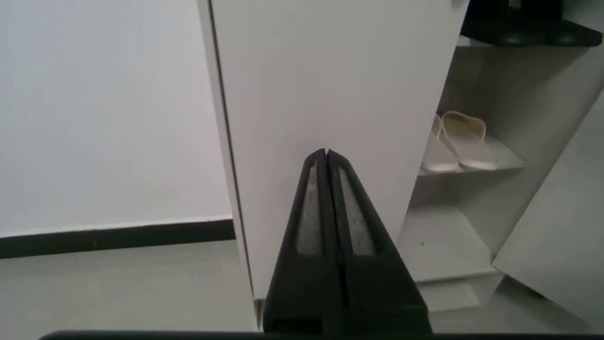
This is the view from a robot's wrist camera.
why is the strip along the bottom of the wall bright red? it isn't red, it's black.
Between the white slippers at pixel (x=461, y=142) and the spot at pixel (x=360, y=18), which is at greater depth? The white slippers at pixel (x=461, y=142)
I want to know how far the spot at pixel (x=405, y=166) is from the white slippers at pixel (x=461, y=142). 209mm
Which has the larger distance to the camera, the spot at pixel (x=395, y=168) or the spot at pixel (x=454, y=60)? The spot at pixel (x=454, y=60)
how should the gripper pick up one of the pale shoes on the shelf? pinch it gently by an edge or its strap and lift it clear of the shelf before pulling it out.
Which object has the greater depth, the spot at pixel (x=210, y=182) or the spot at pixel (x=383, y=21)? The spot at pixel (x=210, y=182)
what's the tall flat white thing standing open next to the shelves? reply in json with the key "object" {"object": "cabinet door"}
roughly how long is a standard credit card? a standard credit card is about 8.6 cm long.
